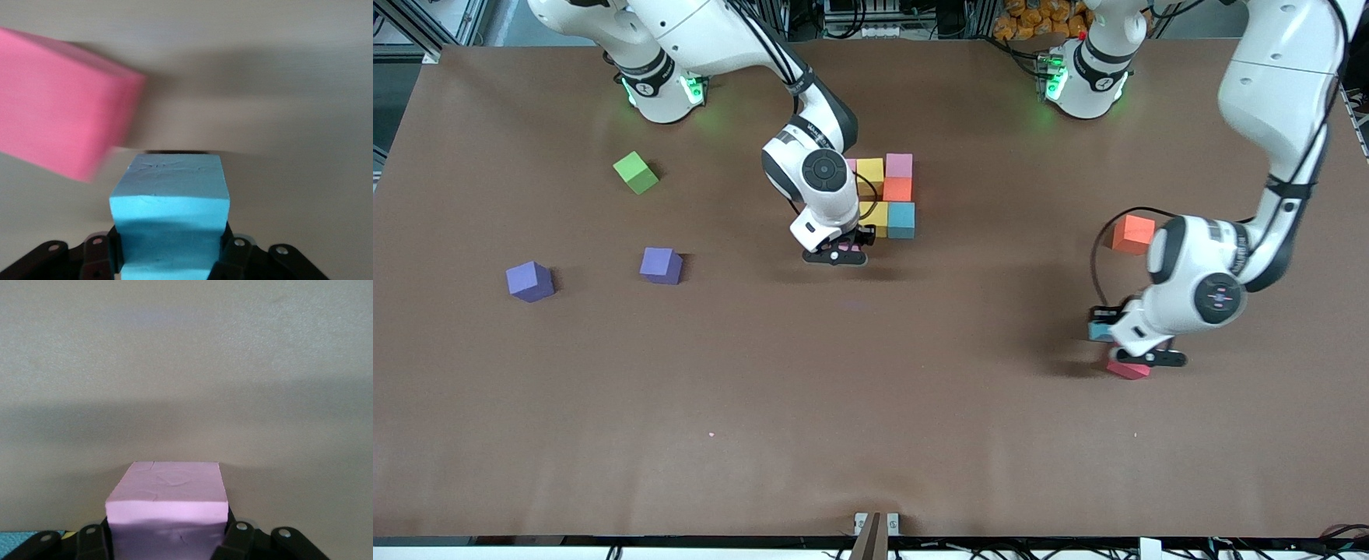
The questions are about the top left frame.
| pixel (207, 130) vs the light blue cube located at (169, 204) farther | pixel (207, 130) |
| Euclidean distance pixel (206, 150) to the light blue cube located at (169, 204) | 7.4 cm |
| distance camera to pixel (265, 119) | 16.9 cm |
